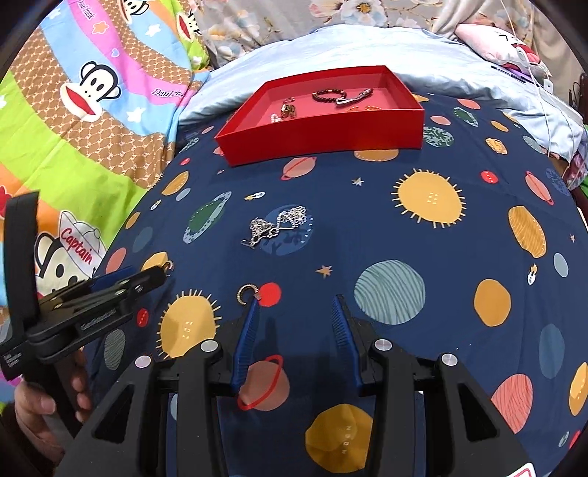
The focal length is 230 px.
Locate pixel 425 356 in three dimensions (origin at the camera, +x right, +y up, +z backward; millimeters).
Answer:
(80, -67, -112)

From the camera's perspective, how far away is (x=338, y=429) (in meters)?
0.101

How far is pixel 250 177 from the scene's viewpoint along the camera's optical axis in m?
0.256

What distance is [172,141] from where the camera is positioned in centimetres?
43.8

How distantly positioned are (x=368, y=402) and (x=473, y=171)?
0.234m

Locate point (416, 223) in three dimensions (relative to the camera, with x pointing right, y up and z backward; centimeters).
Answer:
(9.7, 1.9, -16.3)

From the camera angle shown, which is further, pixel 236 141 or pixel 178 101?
pixel 178 101

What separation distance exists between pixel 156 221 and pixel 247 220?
6.05 inches

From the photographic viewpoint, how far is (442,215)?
6.31 inches

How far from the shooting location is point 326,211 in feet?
0.641

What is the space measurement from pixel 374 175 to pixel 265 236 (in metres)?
0.119

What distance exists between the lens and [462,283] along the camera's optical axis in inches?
5.02

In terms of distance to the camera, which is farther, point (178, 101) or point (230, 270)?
point (178, 101)

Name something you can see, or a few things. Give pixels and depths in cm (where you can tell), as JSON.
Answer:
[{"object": "silver chain", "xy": [278, 226]}, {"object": "bright cartoon-monkey blanket", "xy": [85, 121]}, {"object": "red tray", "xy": [323, 138], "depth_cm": 22.7}, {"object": "pale blue quilt", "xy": [368, 48]}, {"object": "white cable", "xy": [538, 93]}]

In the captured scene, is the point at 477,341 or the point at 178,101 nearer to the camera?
the point at 477,341

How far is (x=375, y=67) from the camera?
304mm

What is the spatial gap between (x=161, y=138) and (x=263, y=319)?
0.480 meters

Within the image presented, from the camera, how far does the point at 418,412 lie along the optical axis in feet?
0.303
